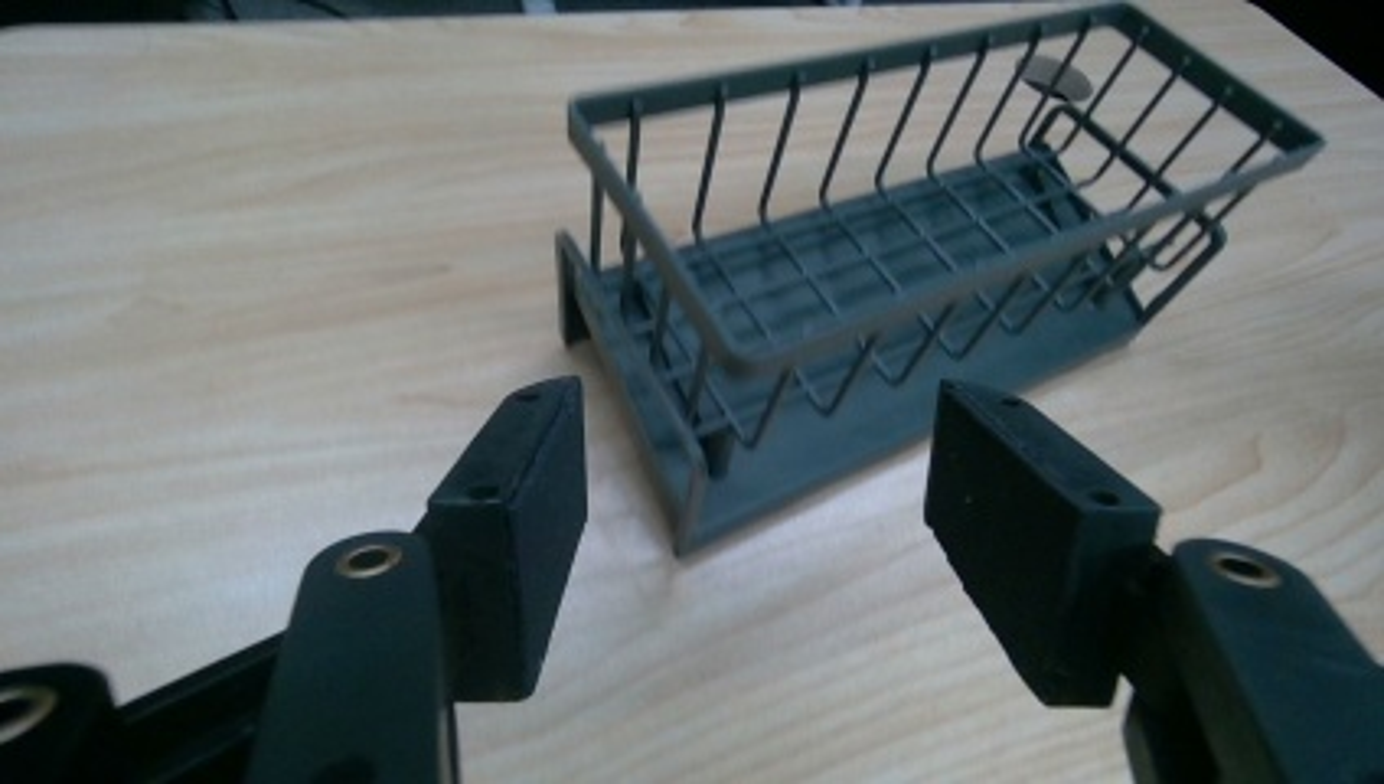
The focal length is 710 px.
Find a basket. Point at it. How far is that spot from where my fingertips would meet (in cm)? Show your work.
Where the fingertips would meet: at (752, 439), depth ≈ 11.4 cm
Basket: at (902, 217), depth ≈ 27.8 cm
Ahead = object depth − fingertip depth = 27.8 − 11.4 = 16.4 cm
Right of the fingertips ≈ 7.3 cm
Down from the fingertips ≈ -7.6 cm
Straight-line distance = √(ahead² + right² + down²) = √(16.4² + 7.3² + (-7.6)²) = 19.5 cm
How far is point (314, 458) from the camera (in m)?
0.23
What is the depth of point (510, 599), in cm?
7.2
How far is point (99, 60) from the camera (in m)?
0.31
